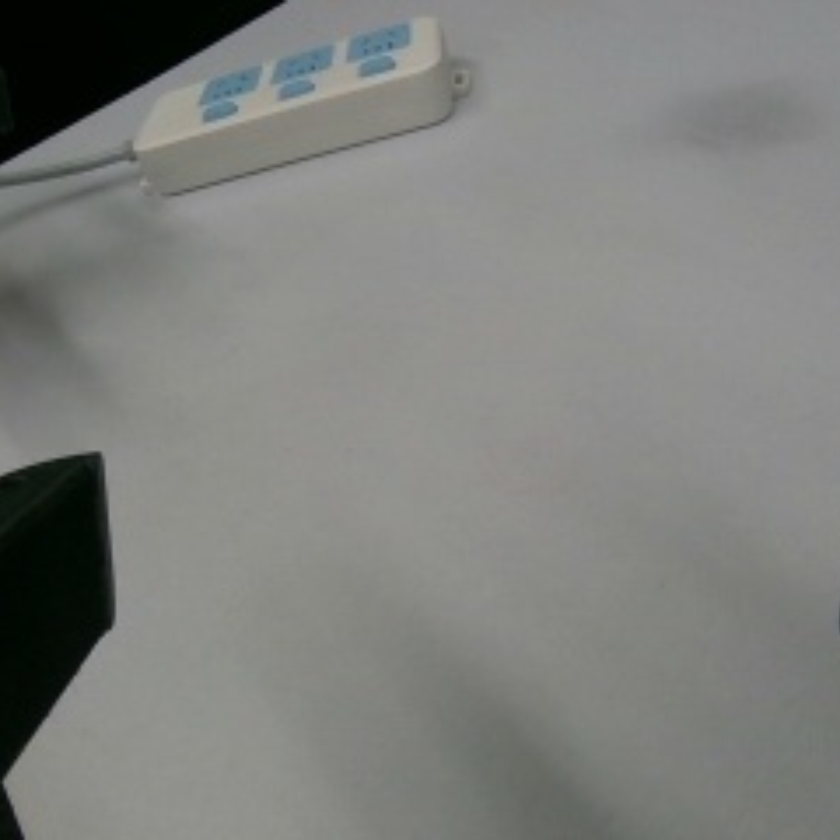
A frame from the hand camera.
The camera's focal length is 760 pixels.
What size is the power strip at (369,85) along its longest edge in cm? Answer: 16.1 centimeters
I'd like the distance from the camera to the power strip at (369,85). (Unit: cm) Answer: 35.2 centimeters
